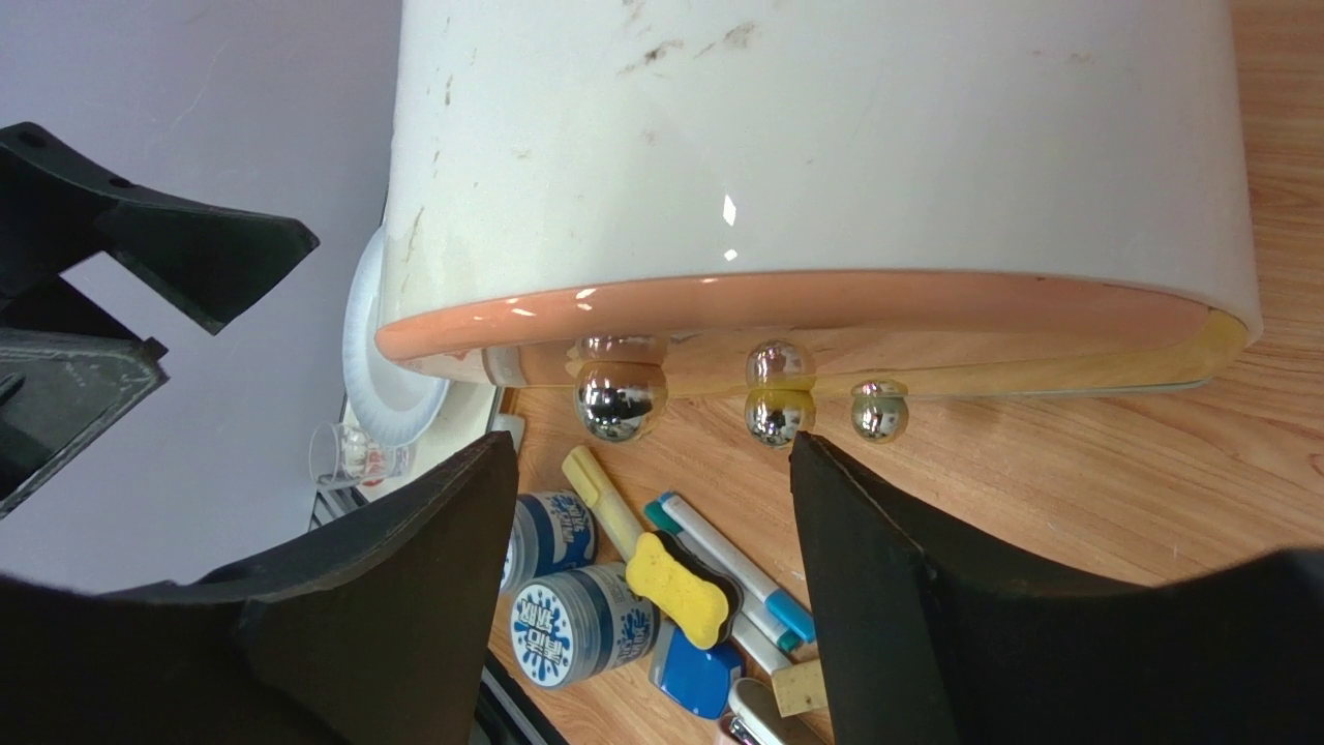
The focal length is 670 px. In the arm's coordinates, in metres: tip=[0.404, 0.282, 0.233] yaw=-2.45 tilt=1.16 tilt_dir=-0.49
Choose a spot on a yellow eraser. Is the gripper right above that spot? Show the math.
Yellow eraser: pixel (682, 586)
Where the gripper would land: (962, 452)
Offset right in the image ≈ -0.147 m
Offset up in the image ≈ -0.073 m
Image right, in the arm's axes = (cos(yaw), sin(yaw)) = (cos(-2.45), sin(-2.45)) = (-0.770, -0.638)
Image up, in the arm's axes = (-sin(yaw), cos(yaw)) = (0.638, -0.770)
Move = offset right × image right + offset up × image up = -0.147 × (-0.770, -0.638) + (-0.073) × (0.638, -0.770) = (0.067, 0.150) m
Goal = tip + move = (0.404, 0.282) + (0.067, 0.150) = (0.471, 0.432) m
Distance to move = √(0.067² + 0.150²) = 0.164 m
Lined up (within 0.02 m)? 0.164 ≥ 0.02, so no
